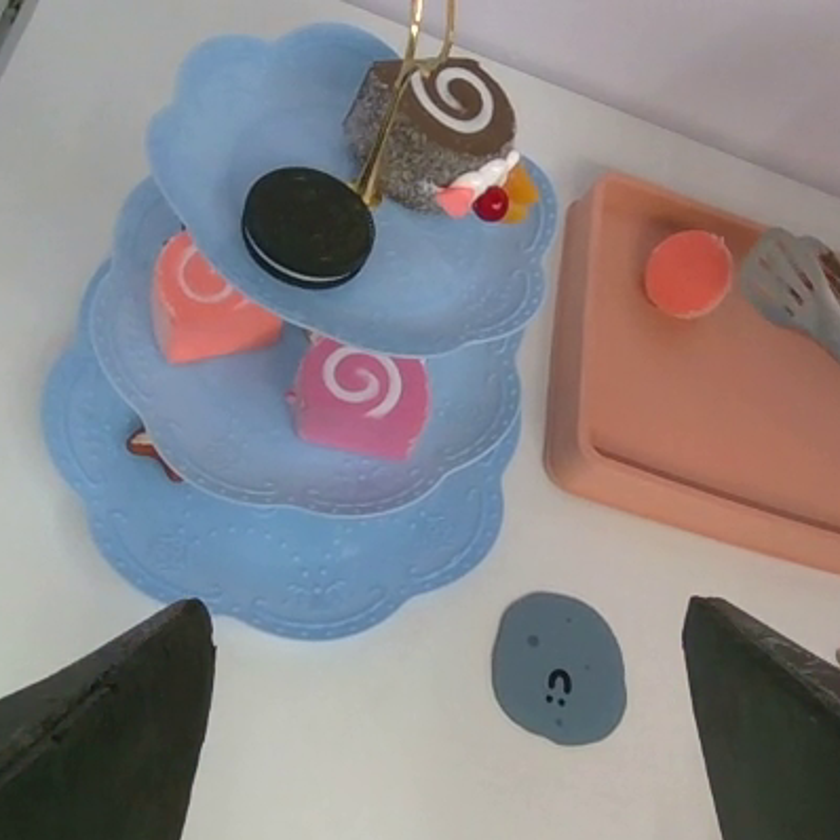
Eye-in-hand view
(1) how wide the black cookie is? No need to be exact.
Solution: That'd be about 4 centimetres.
